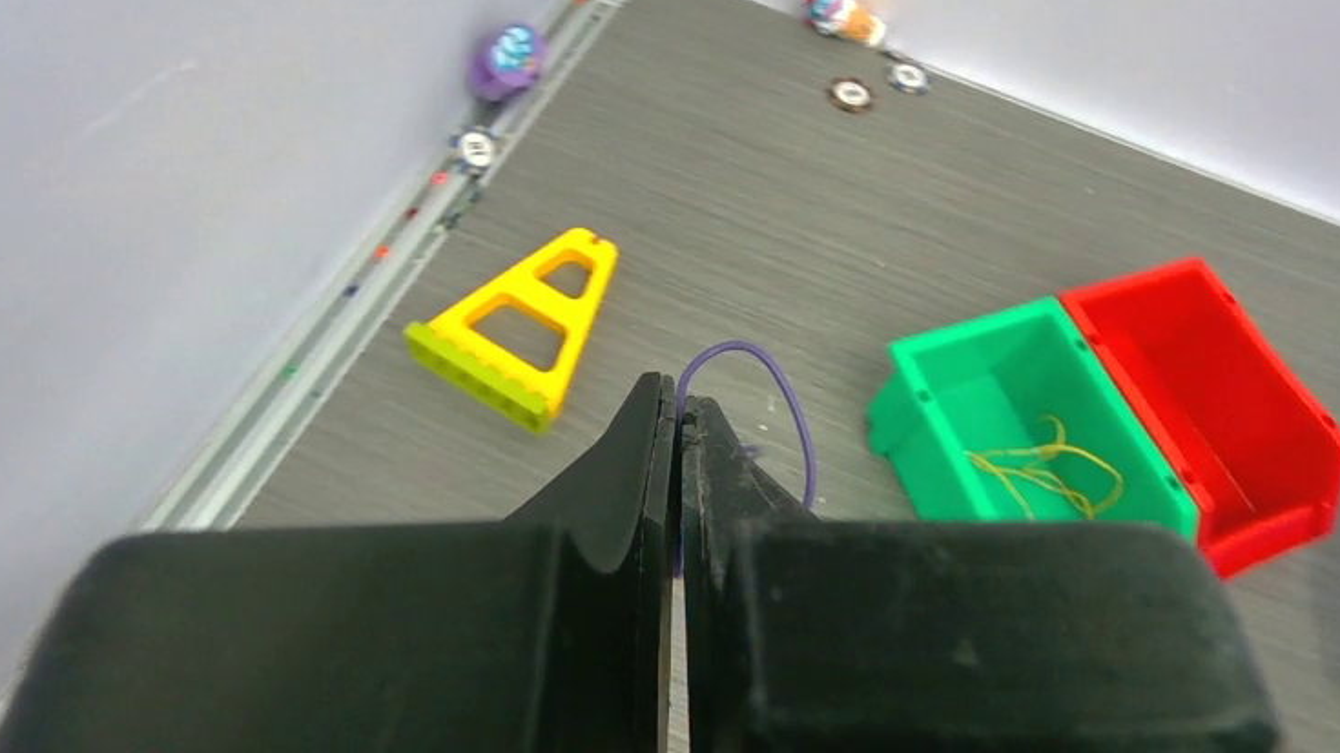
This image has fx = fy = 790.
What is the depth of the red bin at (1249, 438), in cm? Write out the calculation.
Actual size: about 18.3 cm
Opposite edges: (1149, 271), (1303, 544)
Size in pixels = sqrt((1303 - 1149)^2 + (544 - 271)^2) = 313 px
Distance = focal length * actual size / size in pixels = 790 * 18.3 / 313 = 46.2 cm
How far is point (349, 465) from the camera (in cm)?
44.3
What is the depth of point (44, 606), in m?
0.414
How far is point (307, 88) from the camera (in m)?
0.451
